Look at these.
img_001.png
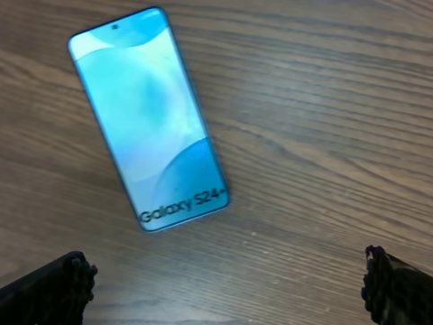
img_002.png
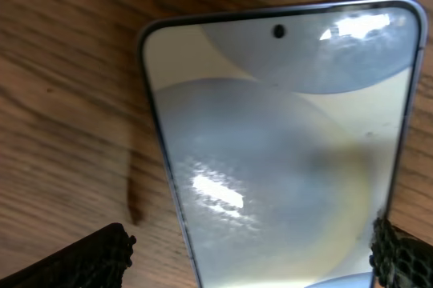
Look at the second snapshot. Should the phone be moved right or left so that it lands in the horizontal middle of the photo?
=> left
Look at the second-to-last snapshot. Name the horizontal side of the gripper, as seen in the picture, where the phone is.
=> left
